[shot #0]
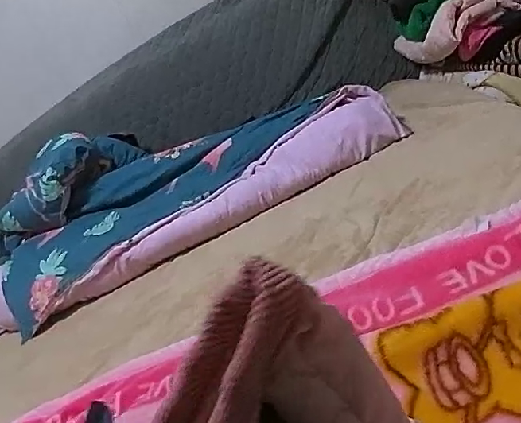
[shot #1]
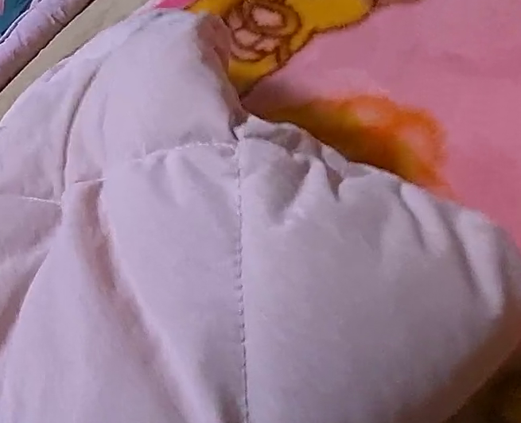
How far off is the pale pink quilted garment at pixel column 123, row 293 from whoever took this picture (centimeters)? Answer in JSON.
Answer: {"answer_cm": 9.8}
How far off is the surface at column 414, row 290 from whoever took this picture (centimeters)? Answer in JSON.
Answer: {"answer_cm": 8.4}
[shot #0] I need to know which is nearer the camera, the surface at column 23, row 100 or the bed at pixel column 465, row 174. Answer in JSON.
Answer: {"answer": "bed at pixel column 465, row 174"}
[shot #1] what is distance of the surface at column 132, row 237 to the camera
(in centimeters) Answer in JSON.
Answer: {"answer_cm": 10.6}
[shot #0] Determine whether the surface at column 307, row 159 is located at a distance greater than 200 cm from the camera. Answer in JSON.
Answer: {"answer": false}
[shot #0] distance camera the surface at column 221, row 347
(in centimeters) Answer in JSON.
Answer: {"answer_cm": 10.0}
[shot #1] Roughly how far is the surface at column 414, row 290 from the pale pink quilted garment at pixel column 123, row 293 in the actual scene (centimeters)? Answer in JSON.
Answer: {"answer_cm": 5.8}
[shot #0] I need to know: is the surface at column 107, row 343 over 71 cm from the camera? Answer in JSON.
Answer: {"answer": true}
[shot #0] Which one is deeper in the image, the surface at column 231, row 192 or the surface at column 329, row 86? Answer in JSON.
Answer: {"answer": "surface at column 329, row 86"}
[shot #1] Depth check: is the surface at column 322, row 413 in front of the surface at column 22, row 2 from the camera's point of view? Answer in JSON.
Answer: {"answer": true}
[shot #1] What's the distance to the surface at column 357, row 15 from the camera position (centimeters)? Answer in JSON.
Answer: {"answer_cm": 26.8}
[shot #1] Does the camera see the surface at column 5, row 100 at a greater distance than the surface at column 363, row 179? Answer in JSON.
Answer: {"answer": true}
